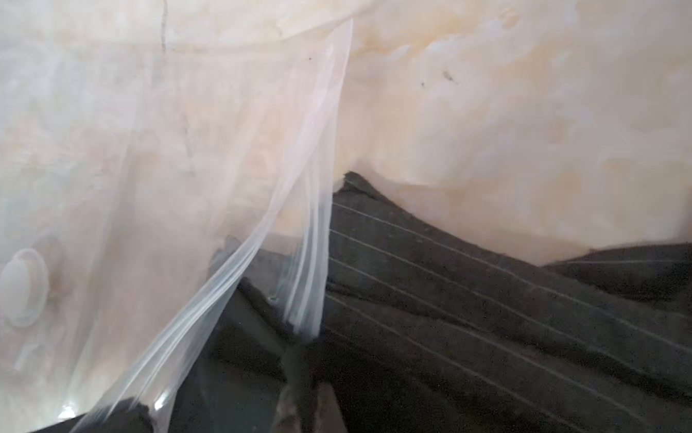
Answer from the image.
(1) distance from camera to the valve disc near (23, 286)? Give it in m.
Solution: I'd estimate 0.246 m.
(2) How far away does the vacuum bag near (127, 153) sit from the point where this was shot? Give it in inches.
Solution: The vacuum bag near (127, 153) sits about 9.0 in away.
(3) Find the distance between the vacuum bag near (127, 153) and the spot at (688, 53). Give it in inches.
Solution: About 11.5 in, straight-line.
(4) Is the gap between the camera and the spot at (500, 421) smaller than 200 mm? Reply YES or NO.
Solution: YES
